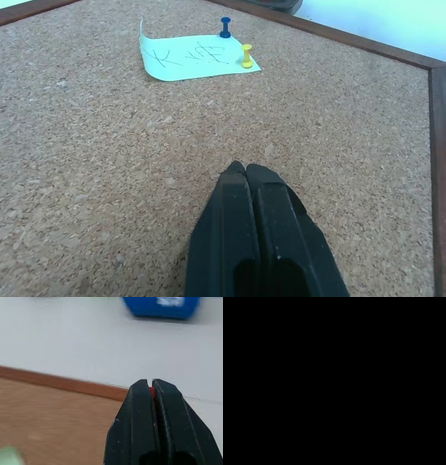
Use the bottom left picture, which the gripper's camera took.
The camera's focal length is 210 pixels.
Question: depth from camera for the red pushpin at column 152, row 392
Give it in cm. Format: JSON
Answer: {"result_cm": 8.5}

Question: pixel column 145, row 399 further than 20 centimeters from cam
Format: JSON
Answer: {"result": false}

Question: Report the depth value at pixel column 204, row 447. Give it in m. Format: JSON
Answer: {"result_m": 0.060}

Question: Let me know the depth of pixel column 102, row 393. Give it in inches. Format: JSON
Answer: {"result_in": 9.0}

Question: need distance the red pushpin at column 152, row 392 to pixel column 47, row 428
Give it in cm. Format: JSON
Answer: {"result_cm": 14.0}

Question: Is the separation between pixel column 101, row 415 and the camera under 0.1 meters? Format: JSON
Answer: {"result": false}

